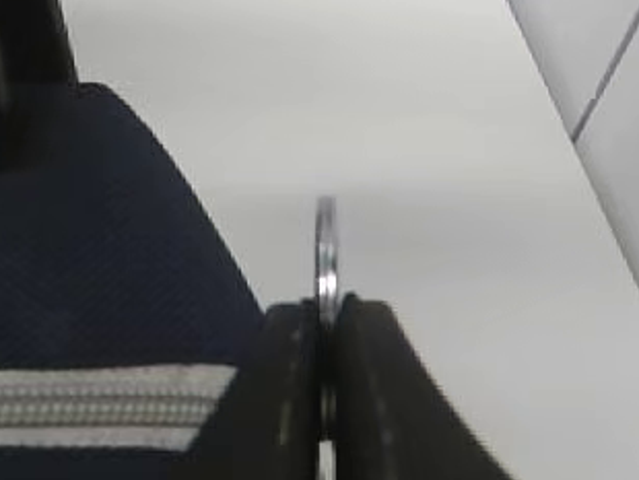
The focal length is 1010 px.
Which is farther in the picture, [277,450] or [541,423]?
[541,423]

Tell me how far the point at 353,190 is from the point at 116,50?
0.138 meters

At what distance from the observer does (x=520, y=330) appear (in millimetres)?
421

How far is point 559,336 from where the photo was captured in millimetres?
422

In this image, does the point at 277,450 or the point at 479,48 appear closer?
the point at 277,450

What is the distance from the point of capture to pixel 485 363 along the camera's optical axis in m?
0.407

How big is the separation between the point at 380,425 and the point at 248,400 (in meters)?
0.013

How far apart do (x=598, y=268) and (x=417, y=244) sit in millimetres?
82

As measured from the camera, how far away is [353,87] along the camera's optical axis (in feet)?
1.650

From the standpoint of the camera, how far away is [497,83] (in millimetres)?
523

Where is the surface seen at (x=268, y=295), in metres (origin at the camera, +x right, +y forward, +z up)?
(-0.020, 0.411, -0.022)

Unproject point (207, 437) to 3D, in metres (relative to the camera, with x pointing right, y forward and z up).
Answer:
(-0.010, 0.089, -0.017)

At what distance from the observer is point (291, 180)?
0.454m

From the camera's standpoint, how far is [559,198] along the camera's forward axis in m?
0.475

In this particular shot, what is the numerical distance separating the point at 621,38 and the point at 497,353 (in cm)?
16.8

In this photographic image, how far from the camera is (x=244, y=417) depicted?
0.302ft

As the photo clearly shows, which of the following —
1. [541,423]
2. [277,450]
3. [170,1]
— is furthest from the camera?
[170,1]
